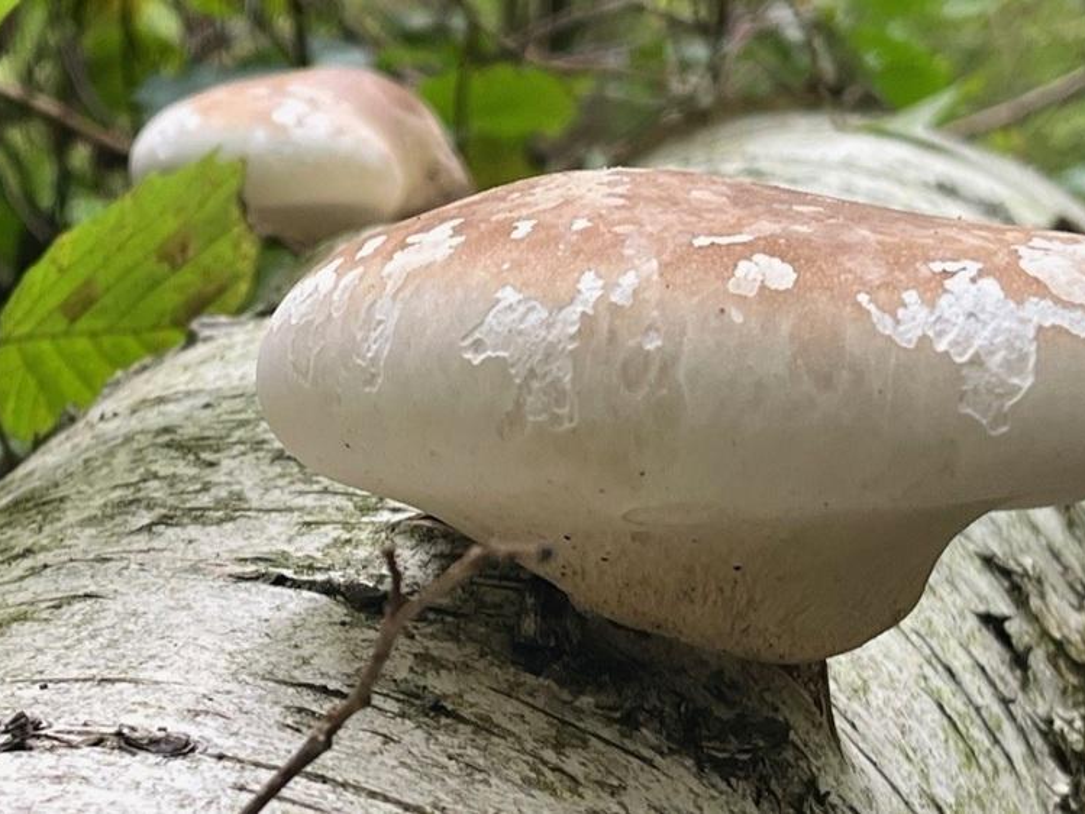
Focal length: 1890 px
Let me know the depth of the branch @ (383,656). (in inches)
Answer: About 10.1 in
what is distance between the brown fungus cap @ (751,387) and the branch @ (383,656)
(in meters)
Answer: About 0.065 m
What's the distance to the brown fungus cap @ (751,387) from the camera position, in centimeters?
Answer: About 27.4 cm
